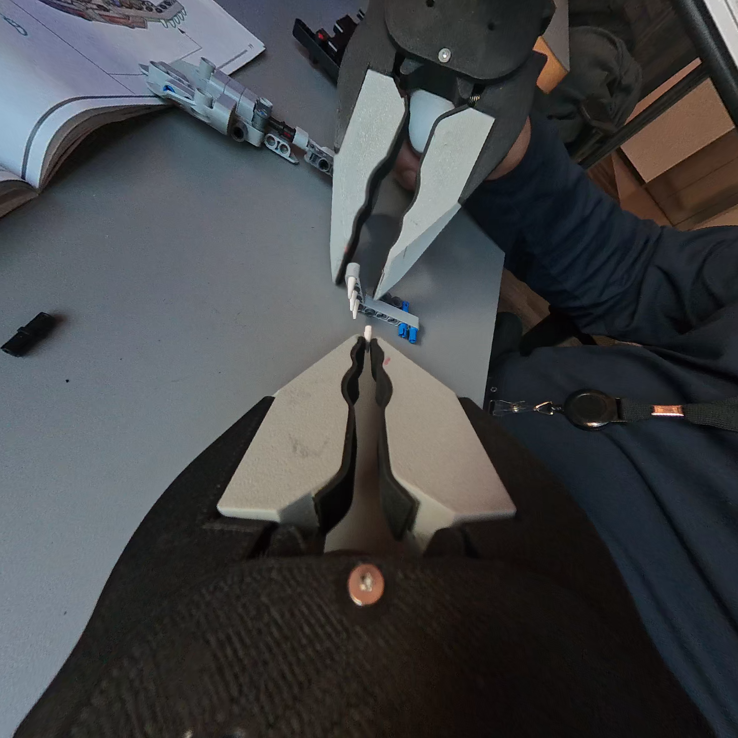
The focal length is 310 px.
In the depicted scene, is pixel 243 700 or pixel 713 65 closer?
pixel 243 700

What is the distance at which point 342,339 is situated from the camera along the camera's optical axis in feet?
0.565

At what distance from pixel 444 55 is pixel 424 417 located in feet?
0.560

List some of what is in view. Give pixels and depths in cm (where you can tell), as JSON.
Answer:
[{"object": "larger grey assembly", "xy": [223, 100], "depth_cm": 15.1}, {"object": "open instruction booklet", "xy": [80, 80], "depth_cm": 12.4}, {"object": "small white tooth", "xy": [368, 331]}, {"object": "grey L-shaped beam", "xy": [389, 315], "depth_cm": 18.7}]

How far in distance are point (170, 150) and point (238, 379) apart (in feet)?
0.400

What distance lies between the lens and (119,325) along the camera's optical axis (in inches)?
4.70

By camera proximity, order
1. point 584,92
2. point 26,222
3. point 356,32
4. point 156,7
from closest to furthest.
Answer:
point 26,222 < point 356,32 < point 156,7 < point 584,92

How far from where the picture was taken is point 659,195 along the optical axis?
13.386 ft

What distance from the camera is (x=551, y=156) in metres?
0.240

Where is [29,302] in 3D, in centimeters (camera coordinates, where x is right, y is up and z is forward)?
(-11.8, 2.3, 10.8)

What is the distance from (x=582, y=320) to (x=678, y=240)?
0.113 metres

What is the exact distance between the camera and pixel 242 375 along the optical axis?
13.8cm

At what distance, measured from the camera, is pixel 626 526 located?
0.636 feet

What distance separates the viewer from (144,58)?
16.1cm

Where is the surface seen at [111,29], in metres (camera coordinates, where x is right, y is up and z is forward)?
(-0.130, 0.172, 0.157)

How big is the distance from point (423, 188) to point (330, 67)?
161 mm

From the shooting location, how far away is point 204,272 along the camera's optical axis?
144 mm
